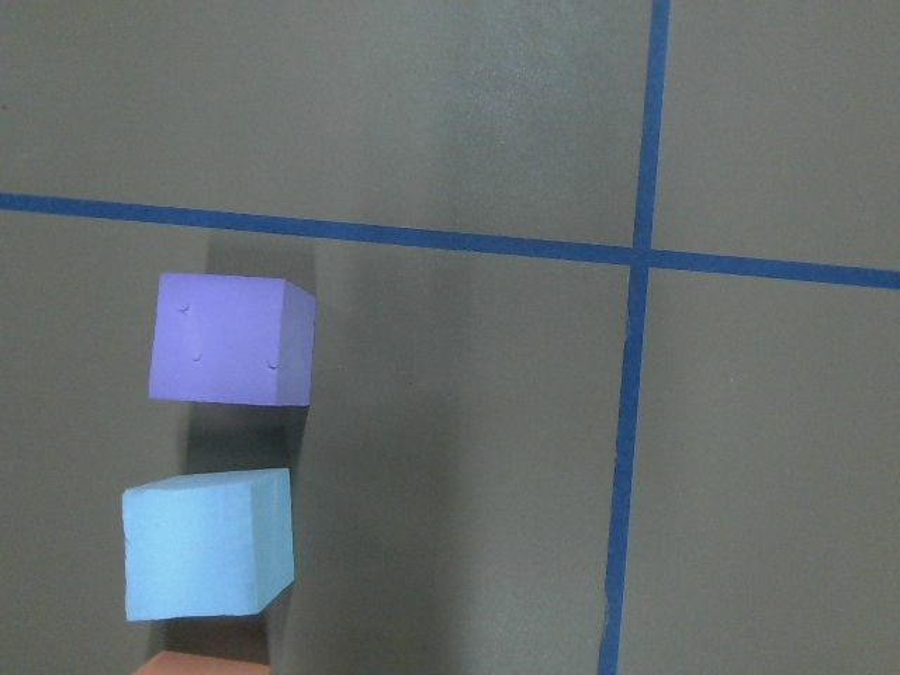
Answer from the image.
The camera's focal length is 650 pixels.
Is the purple block located at <228, 338> narrow enough for the robot's fingers, which open to 8 inches? Answer in JSON. -> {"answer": true}
Toward the purple block located at <228, 338>, does the blue block located at <204, 544> need to move up or down in the image? Answer in JSON. -> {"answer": "up"}
Does the blue block located at <204, 544> need to be pushed right or left to be horizontally centred in the photo? Answer in JSON. -> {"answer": "right"}
